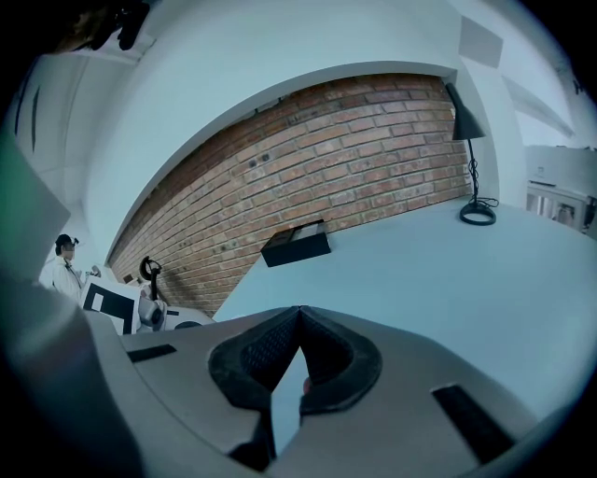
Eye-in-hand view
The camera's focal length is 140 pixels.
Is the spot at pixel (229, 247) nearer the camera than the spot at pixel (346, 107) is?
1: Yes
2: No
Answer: 2
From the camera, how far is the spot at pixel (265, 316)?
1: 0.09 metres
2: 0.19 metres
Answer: 1
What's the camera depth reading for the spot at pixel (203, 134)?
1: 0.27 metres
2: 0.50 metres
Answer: 2
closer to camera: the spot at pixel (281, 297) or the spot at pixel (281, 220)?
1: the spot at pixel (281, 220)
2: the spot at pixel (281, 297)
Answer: 2
